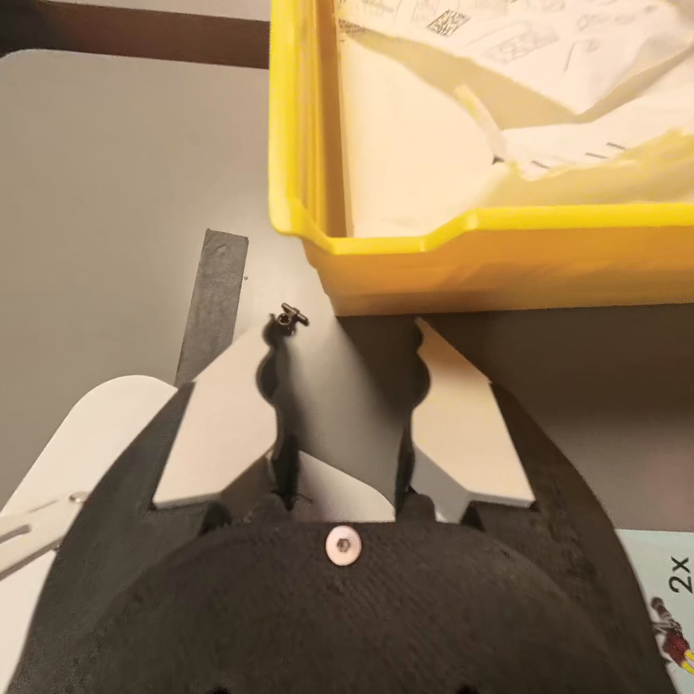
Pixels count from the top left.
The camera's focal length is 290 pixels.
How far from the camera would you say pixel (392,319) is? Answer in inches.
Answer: 6.1
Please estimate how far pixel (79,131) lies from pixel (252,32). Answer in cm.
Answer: 12.4
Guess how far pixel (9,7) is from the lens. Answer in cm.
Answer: 19.3
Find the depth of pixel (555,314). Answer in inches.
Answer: 6.2
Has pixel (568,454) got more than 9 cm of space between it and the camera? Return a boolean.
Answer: true
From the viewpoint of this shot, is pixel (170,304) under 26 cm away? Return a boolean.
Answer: true
